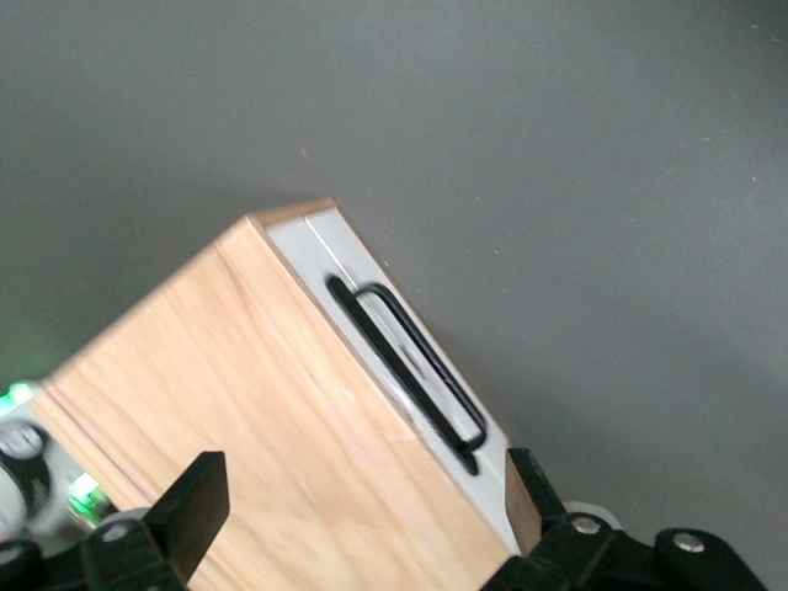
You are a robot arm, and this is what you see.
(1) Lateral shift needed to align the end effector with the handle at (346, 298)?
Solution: left: 3.0 centimeters
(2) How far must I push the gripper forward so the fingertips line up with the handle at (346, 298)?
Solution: 21.4 centimeters
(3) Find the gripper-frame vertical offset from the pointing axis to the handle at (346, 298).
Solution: up: 4.5 centimeters
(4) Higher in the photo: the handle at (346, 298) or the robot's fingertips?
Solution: the handle at (346, 298)
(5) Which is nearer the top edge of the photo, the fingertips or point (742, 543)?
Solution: the fingertips
